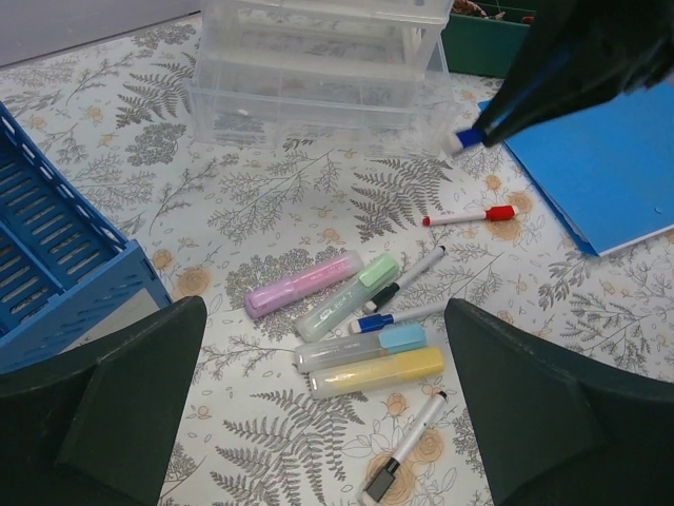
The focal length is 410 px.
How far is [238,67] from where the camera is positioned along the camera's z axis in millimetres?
424

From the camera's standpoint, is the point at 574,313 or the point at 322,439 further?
the point at 574,313

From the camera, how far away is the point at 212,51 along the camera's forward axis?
1.382 ft

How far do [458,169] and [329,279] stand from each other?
222 millimetres

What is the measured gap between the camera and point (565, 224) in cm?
47.0

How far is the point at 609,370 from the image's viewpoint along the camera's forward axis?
8.4 centimetres

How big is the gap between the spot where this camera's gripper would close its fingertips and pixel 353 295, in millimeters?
235

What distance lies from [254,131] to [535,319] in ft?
1.20

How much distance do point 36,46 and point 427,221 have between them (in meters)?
0.52

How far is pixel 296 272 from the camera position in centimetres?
40.0

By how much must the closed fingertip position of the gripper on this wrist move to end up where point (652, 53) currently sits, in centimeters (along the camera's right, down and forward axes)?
(14.4, -10.7, 3.0)

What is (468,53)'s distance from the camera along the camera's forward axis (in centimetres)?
53.8

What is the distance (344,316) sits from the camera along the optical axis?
381mm

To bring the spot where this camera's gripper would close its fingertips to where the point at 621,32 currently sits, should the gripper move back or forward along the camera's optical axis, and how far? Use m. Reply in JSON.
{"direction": "forward", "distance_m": 0.024}

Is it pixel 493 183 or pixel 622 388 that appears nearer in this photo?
pixel 622 388

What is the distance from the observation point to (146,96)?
482 mm

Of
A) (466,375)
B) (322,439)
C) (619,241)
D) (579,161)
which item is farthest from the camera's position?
(579,161)

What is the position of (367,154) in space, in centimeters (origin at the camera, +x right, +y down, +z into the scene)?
(4.5, -11.9, 48.1)

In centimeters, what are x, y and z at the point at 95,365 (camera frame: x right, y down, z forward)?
(-4.8, 2.2, 8.3)

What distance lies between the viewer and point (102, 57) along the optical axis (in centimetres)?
50.3

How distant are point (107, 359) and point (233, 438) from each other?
0.890 feet

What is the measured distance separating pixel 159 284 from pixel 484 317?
254 millimetres

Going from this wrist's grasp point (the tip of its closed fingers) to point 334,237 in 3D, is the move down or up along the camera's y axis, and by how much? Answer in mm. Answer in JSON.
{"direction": "up", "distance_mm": 38}

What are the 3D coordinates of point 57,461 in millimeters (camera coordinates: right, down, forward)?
(-46, 35, 70)

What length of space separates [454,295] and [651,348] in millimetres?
207

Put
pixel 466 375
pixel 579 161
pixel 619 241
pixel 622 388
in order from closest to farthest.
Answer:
pixel 622 388 → pixel 466 375 → pixel 619 241 → pixel 579 161
